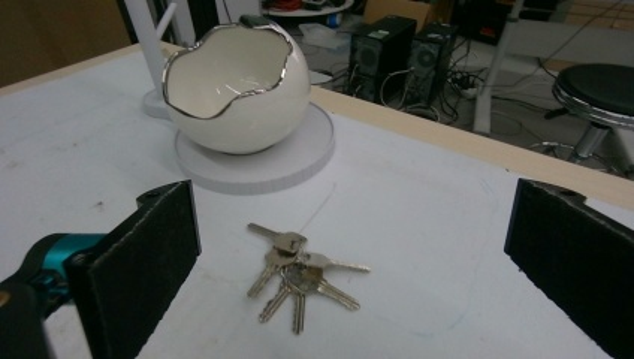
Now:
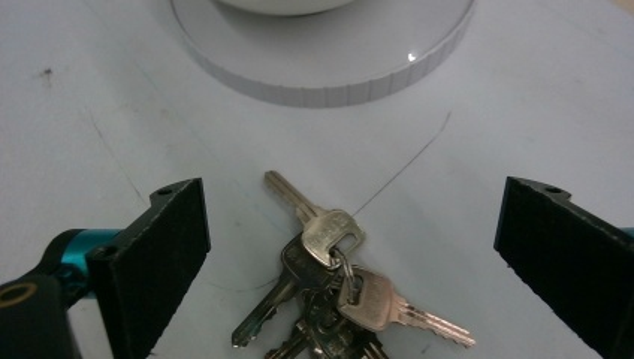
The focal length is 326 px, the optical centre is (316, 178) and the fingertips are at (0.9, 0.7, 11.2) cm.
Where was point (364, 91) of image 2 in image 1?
[290, 180]
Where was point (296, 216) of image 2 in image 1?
[269, 239]
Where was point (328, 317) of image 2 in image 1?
[297, 276]
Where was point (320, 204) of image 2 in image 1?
[280, 231]
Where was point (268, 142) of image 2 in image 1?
[245, 211]
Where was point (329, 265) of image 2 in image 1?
[291, 250]
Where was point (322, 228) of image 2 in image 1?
[284, 238]
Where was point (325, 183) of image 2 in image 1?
[280, 223]
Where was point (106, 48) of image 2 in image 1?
[137, 186]
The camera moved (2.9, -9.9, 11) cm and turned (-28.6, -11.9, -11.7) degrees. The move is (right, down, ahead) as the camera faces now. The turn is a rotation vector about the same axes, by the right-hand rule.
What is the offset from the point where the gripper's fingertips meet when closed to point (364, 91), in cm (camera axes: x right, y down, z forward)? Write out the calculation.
Match in image 1: (290, 180)
Lens distortion: small
Without the rotation = (290, 180) rotated by (28.6, 11.9, 11.7) degrees = (379, 4)
Shift in y = 4 − 91 = -87 px
Pixels from centre = 4 − 178 = -174 px
Depth = (focal length × move down − pixels from centre × move ahead) ÷ shift = (326 × (-9.9) − (-174) × 11) ÷ (-87) = (-3227.4 − (-1914)) ÷ (-87) = -1313.4 ÷ (-87) = 15.1 cm
Right of the camera = (x − centre x) × depth ÷ focal length = (364 − 316) × 15.1 ÷ 326 = 2.2 cm
Down from the camera = (y − centre y) × depth ÷ focal length = (91 − 178) × 15.1 ÷ 326 = -4.0 cm
Offset = (right, down, depth) − fingertips = (2.2, -4.0, 15.1) − (0.9, 0.7, 11.2) = (1.3, -4.7, 3.9) cm
If I closed now, would that point be between the fingertips? no
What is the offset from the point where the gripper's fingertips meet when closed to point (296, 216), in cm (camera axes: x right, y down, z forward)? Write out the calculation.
Match in image 1: (269, 239)
Lens distortion: small
Without the rotation = (269, 239) rotated by (28.6, 11.9, 11.7) degrees = (343, 69)
Shift in y = 69 − 216 = -147 px
Pixels from centre = 69 − 178 = -109 px
Depth = (focal length × move down − pixels from centre × move ahead) ÷ shift = (326 × (-9.9) − (-109) × 11) ÷ (-147) = (-3227.4 − (-1199)) ÷ (-147) = -2028.4 ÷ (-147) = 13.8 cm
Right of the camera = (x − centre x) × depth ÷ focal length = (296 − 316) × 13.8 ÷ 326 = -0.8 cm
Down from the camera = (y − centre y) × depth ÷ focal length = (216 − 178) × 13.8 ÷ 326 = 1.6 cm
Offset = (right, down, depth) − fingertips = (-0.8, 1.6, 13.8) − (0.9, 0.7, 11.2) = (-1.7, 0.9, 2.6) cm
If I closed now, would that point be between the fingertips? no
